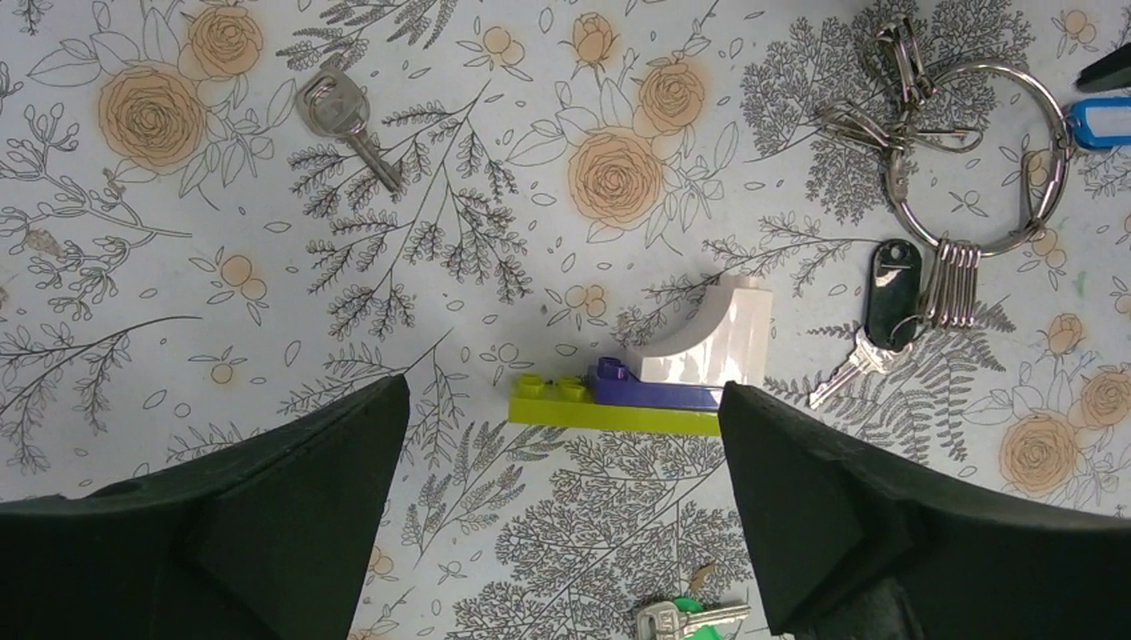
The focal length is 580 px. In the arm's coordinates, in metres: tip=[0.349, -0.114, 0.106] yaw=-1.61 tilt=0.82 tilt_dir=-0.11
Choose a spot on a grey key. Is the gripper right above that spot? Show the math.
Grey key: at (331, 99)
Spot straight below the gripper: (544, 357)
Error right in the image ≈ -0.084 m
Error up in the image ≈ 0.103 m
Image right, in the arm's axes = (cos(yaw), sin(yaw)) = (cos(-1.61), sin(-1.61)) = (-0.039, -0.999)
Image up, in the arm's axes = (-sin(yaw), cos(yaw)) = (0.999, -0.039)
Move = error right * image right + error up * image up = -0.084 * (-0.039, -0.999) + 0.103 * (0.999, -0.039) = (0.106, 0.080) m
Target = tip + move = (0.349, -0.114) + (0.106, 0.080) = (0.455, -0.034) m
Length of the move = sqrt(0.106^2 + 0.080^2) = 0.133 m
Lined up (within 0.02 m)? 0.133 >= 0.02, so no
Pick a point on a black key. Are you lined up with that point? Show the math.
Black key: at (896, 260)
Spot straight below the gripper: (544, 357)
Error right in the image ≈ 0.153 m
Error up in the image ≈ 0.042 m
Image right, in the arm's axes = (cos(yaw), sin(yaw)) = (cos(-1.61), sin(-1.61)) = (-0.039, -0.999)
Image up, in the arm's axes = (-sin(yaw), cos(yaw)) = (0.999, -0.039)
Move = error right * image right + error up * image up = 0.153 * (-0.039, -0.999) + 0.042 * (0.999, -0.039) = (0.036, -0.154) m
Target = tip + move = (0.349, -0.114) + (0.036, -0.154) = (0.385, -0.268) m
Length of the move = sqrt(0.036^2 + (-0.154)^2) = 0.158 m
Lined up (within 0.02 m)? 0.158 >= 0.02, so no
